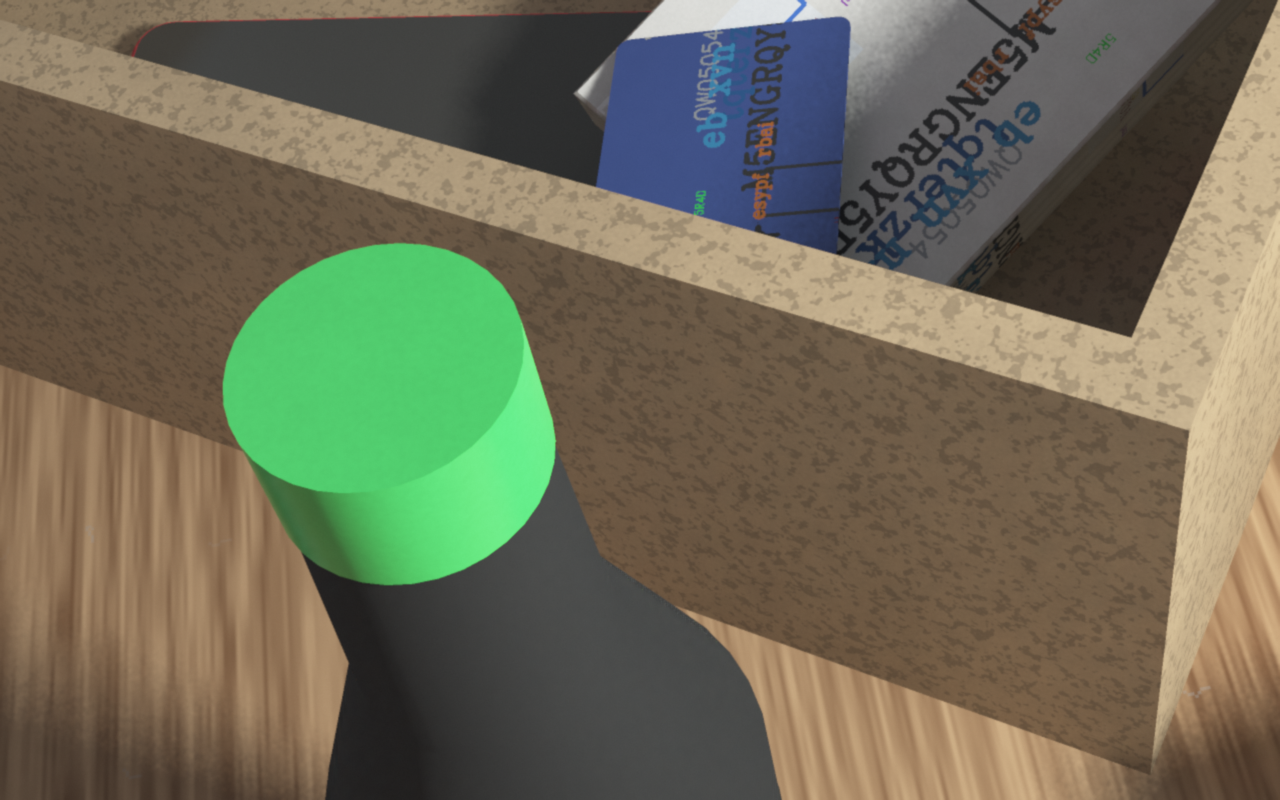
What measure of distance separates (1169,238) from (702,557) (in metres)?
0.141

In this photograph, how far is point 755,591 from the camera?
0.430 meters

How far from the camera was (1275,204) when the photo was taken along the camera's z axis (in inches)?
13.43

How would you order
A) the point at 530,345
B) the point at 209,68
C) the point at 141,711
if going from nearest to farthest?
the point at 530,345
the point at 141,711
the point at 209,68

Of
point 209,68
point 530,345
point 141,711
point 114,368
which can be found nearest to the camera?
point 530,345

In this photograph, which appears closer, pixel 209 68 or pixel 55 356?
pixel 55 356

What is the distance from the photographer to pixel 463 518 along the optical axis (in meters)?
0.205

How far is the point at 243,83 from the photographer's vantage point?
549mm

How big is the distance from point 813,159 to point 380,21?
15.5 cm

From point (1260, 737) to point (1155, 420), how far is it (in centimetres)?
12.3

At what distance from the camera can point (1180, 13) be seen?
0.458m

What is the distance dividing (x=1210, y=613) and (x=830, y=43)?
0.148 meters

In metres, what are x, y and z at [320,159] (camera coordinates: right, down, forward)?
(-0.057, -0.043, 0.378)

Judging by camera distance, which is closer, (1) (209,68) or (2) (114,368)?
(2) (114,368)

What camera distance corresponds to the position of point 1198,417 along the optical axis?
32.4 centimetres

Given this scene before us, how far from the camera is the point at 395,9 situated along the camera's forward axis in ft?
1.865

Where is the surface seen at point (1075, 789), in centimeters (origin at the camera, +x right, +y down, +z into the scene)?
(8.5, 7.6, 41.6)

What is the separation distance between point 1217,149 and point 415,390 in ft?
0.626

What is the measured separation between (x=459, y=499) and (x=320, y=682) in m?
0.262

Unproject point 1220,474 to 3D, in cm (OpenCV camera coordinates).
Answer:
(10.2, 1.3, 37.4)

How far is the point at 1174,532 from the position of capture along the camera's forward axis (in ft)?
1.125

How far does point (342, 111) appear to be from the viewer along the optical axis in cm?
53.8

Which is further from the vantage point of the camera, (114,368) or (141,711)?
(114,368)
